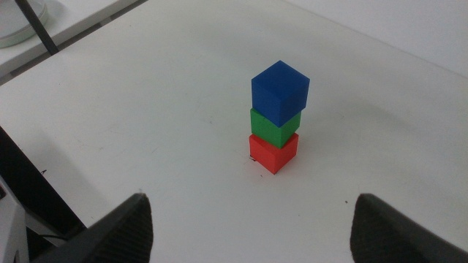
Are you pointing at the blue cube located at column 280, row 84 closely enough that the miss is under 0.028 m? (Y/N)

N

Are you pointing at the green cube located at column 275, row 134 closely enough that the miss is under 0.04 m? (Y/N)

N

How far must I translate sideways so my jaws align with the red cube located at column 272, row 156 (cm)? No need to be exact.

right: 5 cm

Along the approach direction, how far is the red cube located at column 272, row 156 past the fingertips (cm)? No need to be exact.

31 cm

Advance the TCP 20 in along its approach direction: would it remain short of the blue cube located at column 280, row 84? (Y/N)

N

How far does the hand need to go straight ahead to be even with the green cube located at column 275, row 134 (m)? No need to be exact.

0.29 m

